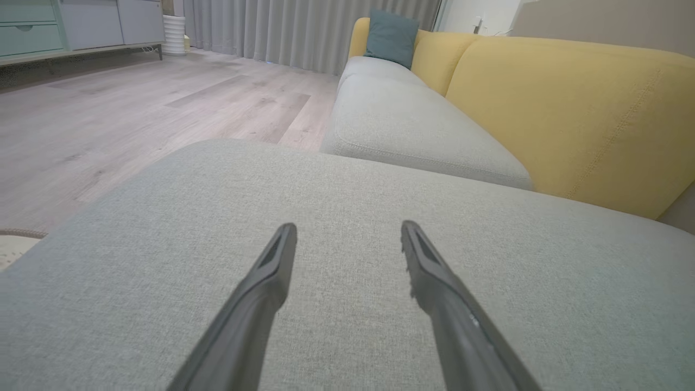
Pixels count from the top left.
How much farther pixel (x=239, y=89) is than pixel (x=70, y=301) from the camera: 1880 millimeters.
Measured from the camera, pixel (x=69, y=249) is 223 millimeters away.
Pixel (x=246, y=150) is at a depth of 430 millimeters.
